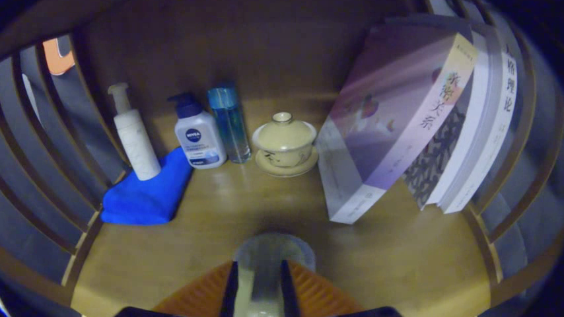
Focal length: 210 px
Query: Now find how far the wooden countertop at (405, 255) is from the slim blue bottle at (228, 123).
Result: 27.8 centimeters.
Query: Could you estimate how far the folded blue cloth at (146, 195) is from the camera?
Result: 24.2 centimeters.
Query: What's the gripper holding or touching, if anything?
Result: Looks like a clear cylindrical object, maybe a glass, between the fingers; contact isn't certain.
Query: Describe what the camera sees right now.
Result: A fisheye view of a wooden surface with pump and cosmetic bottles, a blue cloth, a lidded bowl on a saucer, some leaning books, and a clear cylindrical object by the gripper.
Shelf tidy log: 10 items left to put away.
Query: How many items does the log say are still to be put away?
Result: 10 items
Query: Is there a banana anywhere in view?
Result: No, no banana.
